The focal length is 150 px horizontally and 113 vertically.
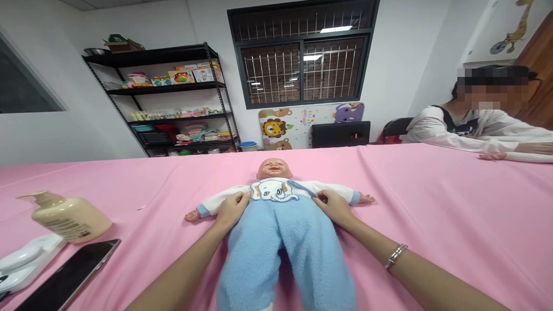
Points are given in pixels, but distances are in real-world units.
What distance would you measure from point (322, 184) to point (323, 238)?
0.651 ft

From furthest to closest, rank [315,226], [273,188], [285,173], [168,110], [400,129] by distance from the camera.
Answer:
[168,110]
[400,129]
[285,173]
[273,188]
[315,226]

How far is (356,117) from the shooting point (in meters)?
2.434

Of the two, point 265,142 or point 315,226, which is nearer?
point 315,226

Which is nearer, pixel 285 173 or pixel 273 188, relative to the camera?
pixel 273 188

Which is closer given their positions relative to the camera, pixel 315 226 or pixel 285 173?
pixel 315 226

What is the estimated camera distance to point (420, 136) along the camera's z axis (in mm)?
953

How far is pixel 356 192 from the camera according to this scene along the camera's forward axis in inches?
15.84

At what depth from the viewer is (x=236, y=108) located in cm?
214.4

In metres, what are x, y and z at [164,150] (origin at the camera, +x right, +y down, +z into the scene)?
(-1.914, -0.112, 2.456)

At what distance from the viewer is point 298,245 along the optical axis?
0.803 ft

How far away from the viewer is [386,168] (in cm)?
58.8

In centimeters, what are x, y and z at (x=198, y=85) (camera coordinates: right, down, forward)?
(-99.9, -118.2, 187.3)

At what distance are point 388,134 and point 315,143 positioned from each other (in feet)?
3.683

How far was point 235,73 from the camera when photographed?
1942 mm

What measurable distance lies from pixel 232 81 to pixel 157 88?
3.360ft

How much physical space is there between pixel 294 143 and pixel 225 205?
2.184m

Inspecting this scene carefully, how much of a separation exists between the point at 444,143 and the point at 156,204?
134.6cm

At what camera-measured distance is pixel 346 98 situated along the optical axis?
2380 mm

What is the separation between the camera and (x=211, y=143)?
2.369 meters

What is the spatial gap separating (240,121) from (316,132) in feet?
3.780

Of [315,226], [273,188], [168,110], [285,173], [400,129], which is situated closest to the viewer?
[315,226]

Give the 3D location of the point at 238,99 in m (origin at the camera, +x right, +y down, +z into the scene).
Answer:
(-0.542, -1.066, 2.111)
